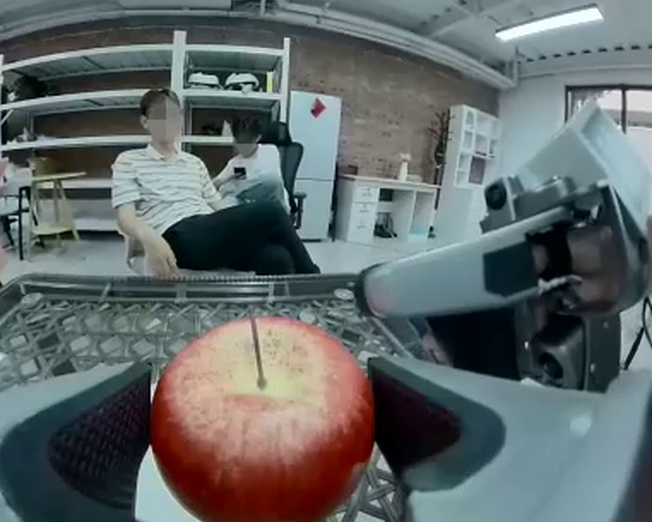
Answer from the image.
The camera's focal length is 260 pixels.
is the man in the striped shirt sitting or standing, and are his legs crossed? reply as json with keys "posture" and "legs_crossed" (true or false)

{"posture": "sitting", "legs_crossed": true}

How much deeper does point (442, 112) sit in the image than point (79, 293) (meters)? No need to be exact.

about 3.39 m

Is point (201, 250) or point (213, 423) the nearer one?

point (213, 423)

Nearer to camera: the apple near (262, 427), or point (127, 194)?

the apple near (262, 427)

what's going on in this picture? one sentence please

a gripper is holding a red apple over a lattice-patterned surface, with another robot arm on the right and two people sitting in front of shelves in the background.

